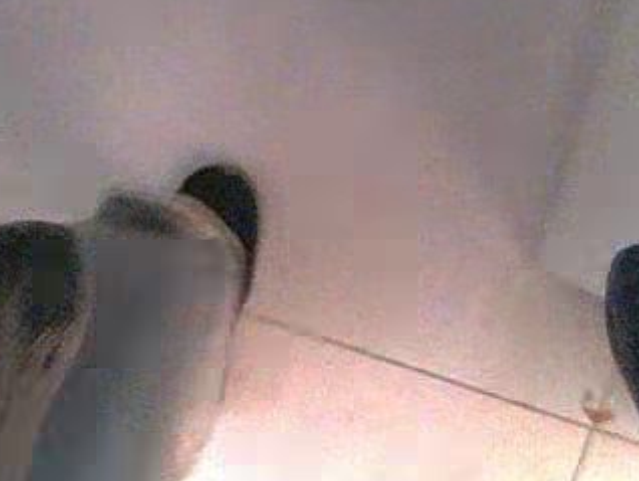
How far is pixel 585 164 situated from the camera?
0.599 m

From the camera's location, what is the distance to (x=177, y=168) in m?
0.617

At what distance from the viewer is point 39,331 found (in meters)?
0.087

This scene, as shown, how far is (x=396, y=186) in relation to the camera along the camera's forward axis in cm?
61.0

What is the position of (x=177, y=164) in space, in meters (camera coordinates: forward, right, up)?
(0.616, -0.108, 0.059)

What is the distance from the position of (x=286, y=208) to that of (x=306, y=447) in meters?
0.187

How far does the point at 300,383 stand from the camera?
0.635 meters

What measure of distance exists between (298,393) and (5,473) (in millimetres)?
563

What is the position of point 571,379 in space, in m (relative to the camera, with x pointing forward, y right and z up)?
(0.626, 0.190, -0.104)

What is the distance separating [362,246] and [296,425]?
0.149 metres

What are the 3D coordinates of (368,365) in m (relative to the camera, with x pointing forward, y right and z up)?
(0.632, 0.037, -0.095)

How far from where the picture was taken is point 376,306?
62.4 cm

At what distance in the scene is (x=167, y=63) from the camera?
60.7cm

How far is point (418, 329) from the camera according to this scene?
626mm

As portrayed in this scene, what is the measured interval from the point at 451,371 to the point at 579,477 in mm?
126

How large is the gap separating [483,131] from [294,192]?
0.147 metres

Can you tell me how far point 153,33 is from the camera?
60.5 centimetres
